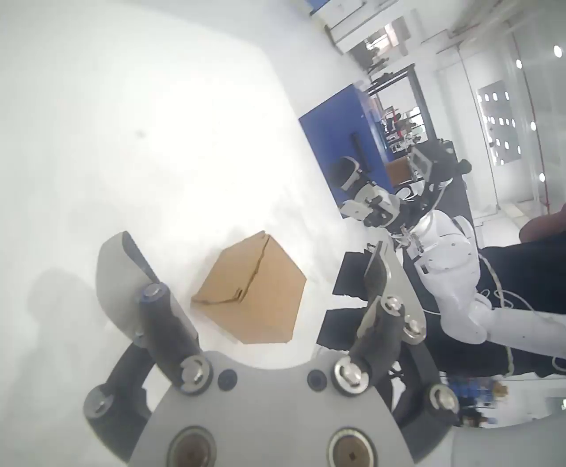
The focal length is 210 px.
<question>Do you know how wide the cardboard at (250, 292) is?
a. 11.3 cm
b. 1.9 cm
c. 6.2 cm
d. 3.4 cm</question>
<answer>a. 11.3 cm</answer>
